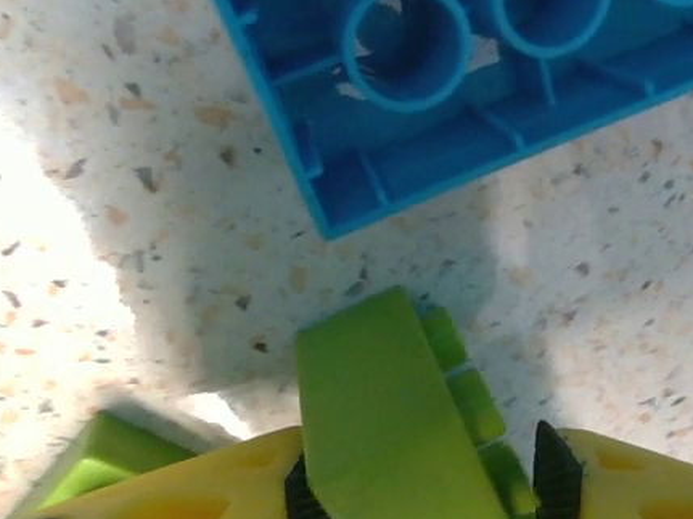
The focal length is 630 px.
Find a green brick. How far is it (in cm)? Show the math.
Location: (394, 407)
Endpoints: (330, 516), (476, 448)
Size in pixels = √((476 − 330)² + (516 − 448)²) = 161 px
True size ≈ 1.9 cm
Distance = focal length × true size / size in pixels = 630 × 1.9 / 161 = 7.4 cm
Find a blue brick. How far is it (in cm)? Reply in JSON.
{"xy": [531, 5], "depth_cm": 7.4}
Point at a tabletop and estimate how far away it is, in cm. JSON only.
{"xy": [57, 166], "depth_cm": 7.9}
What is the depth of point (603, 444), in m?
0.081
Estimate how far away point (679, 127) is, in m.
0.100
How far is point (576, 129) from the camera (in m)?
0.069
